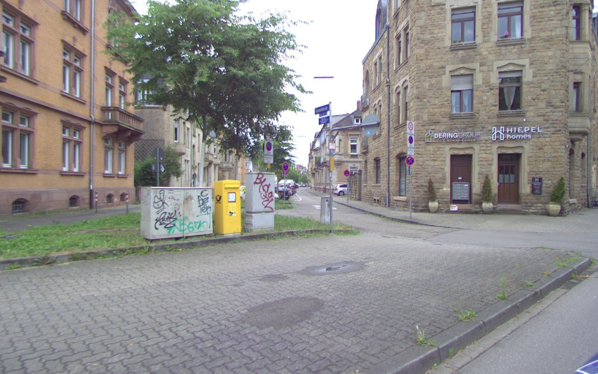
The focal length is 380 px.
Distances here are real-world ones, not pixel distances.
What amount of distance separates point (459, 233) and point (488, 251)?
4.74 m

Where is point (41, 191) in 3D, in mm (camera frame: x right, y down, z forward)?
(-11268, 184, 16178)

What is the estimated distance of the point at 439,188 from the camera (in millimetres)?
20761

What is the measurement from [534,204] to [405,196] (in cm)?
636

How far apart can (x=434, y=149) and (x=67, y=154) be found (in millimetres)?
19089

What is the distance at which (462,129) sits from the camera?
2043 centimetres

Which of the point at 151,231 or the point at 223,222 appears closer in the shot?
the point at 151,231

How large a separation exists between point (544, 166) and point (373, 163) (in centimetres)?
1236

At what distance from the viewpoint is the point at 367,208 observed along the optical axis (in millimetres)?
25094

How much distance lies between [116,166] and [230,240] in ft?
60.7

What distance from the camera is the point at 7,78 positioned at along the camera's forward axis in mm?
14137

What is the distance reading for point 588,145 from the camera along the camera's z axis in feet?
83.1

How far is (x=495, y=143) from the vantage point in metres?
20.0

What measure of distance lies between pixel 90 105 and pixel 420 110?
59.2 ft

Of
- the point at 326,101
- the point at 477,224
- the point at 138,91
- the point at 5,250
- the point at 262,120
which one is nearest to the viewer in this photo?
the point at 5,250

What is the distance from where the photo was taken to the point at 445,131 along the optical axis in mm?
20653

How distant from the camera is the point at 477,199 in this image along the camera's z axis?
20274 millimetres

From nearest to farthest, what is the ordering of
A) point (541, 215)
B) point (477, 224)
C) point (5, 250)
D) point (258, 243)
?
point (5, 250)
point (258, 243)
point (477, 224)
point (541, 215)

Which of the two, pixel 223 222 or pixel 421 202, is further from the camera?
pixel 421 202

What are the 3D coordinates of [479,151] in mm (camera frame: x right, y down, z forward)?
(9378, -1776, 20226)

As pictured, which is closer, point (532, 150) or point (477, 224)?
point (477, 224)

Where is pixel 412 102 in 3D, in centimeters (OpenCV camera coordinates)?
(636, -457, 2171)

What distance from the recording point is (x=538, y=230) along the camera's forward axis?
1406 cm
